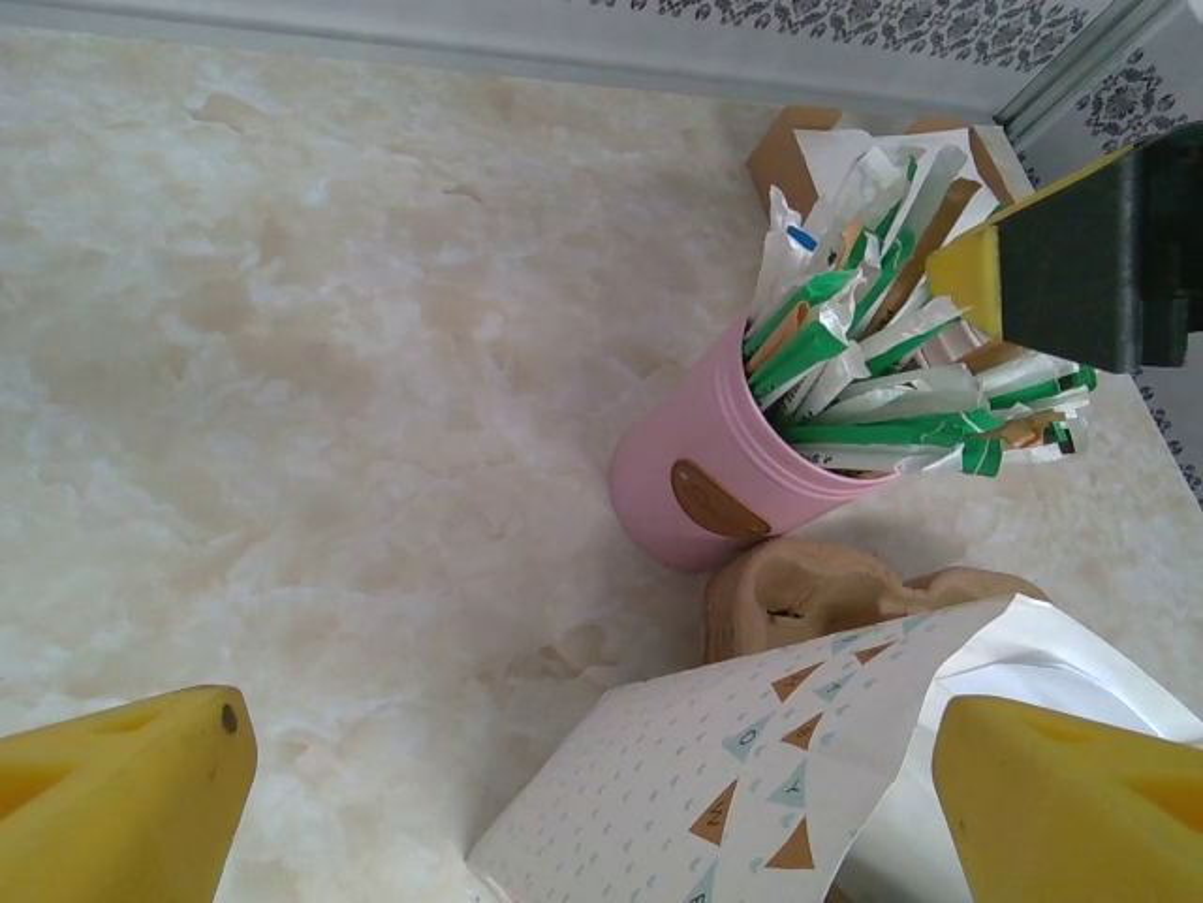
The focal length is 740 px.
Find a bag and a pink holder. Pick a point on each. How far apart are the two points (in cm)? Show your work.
Bag: pixel (752, 792), depth: about 16.6 cm
Pink holder: pixel (696, 490), depth: about 36.7 cm
Offset in the image plane: about 6.2 cm
Depth offset = 36.7 - 16.6 = 20.1 cm
Total distance = sqrt(offset in the image plane^2 + depth offset^2) = sqrt(6.2^2 + 20.1^2) = 21.0 cm
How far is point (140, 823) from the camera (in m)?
0.072
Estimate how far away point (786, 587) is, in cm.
39.1
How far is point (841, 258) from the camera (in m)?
0.261
